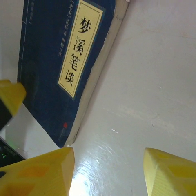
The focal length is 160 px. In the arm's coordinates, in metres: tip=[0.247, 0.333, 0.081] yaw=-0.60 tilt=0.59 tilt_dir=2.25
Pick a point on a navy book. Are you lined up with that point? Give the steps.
Navy book: at (54, 61)
Going straight down, the gripper lands at: (148, 116)
Offset right in the picture ≈ -0.110 m
Offset up in the picture ≈ 0.046 m
Picture right, in the arm's axes = (cos(yaw), sin(yaw)) = (cos(-0.60), sin(-0.60)) = (0.825, -0.565)
Picture up, in the arm's axes = (-sin(yaw), cos(yaw)) = (0.565, 0.825)
Move = offset right × picture right + offset up × picture up = -0.110 × (0.825, -0.565) + 0.046 × (0.565, 0.825) = (-0.065, 0.100) m
New position = tip + move = (0.247, 0.333) + (-0.065, 0.100) = (0.182, 0.433) m
Distance to move = √((-0.065)² + 0.100²) = 0.119 m
Lined up (within 0.02 m)? 0.119 ≥ 0.02, so no
